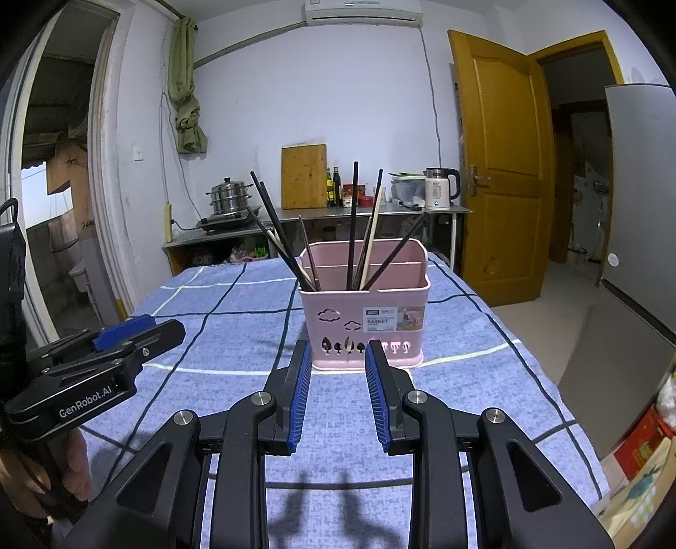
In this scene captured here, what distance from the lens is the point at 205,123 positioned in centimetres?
146.6

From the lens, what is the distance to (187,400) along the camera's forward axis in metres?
0.268

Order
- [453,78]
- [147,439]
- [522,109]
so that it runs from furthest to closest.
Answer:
[453,78] → [522,109] → [147,439]

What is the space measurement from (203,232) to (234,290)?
1077mm

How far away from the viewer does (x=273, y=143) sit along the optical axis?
1569 millimetres

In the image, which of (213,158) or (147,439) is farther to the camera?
(213,158)

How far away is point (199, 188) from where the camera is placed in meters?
1.657

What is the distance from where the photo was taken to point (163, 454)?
0.051 metres

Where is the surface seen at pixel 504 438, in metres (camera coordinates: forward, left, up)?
(0.053, -0.049, -0.044)

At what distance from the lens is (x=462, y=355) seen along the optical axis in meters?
0.307

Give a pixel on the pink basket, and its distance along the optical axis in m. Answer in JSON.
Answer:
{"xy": [364, 315], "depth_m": 0.285}

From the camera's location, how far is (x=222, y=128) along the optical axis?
1495 mm

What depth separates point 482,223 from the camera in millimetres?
1413

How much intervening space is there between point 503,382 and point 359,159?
1.665m

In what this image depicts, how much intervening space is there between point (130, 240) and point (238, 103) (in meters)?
1.186

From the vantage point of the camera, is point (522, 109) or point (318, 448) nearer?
point (318, 448)

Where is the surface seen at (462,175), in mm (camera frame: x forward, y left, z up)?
(1364, -778, 669)

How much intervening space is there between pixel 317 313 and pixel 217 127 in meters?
1.867

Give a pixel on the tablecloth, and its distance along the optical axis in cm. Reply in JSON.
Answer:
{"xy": [220, 304], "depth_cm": 50.4}
